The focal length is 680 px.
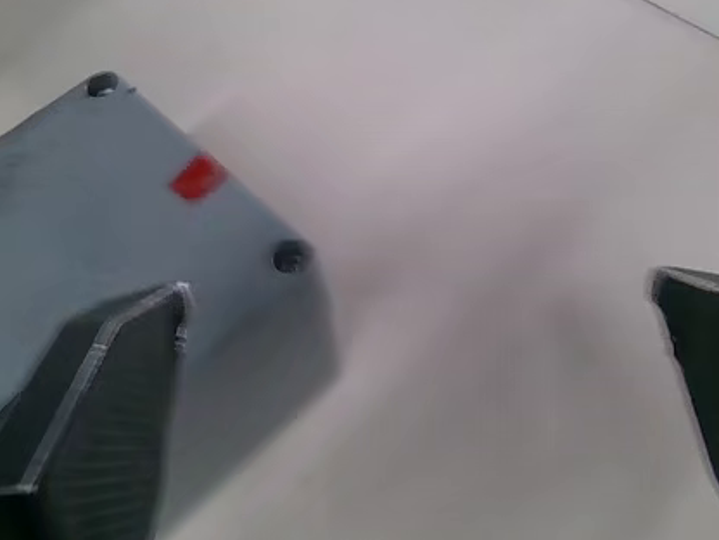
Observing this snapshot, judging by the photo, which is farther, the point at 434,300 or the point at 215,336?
the point at 434,300

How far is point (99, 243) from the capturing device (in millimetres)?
130

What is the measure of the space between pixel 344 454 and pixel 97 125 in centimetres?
9.1

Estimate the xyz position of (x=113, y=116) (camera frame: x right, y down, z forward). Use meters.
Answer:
(-0.054, -0.034, 0.148)

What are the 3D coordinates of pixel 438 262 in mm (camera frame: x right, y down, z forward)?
(20, -2, 176)

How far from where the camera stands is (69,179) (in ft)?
0.46

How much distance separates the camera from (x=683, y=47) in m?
0.21

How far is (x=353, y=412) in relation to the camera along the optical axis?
0.16 m

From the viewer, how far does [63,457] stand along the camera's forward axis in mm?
62

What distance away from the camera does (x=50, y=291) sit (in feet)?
0.41

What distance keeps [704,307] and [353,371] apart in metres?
0.09

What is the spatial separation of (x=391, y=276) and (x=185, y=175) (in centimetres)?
6.1

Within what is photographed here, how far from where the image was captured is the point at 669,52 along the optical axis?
213mm

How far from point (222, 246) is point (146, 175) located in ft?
0.09

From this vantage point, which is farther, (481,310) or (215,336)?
(481,310)

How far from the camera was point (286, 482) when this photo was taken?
0.489 feet

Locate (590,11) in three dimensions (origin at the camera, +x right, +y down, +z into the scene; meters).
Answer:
(0.078, -0.087, 0.227)

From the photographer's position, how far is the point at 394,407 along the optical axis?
156mm

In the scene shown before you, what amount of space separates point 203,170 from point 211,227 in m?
0.01

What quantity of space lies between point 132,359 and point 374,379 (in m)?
0.09
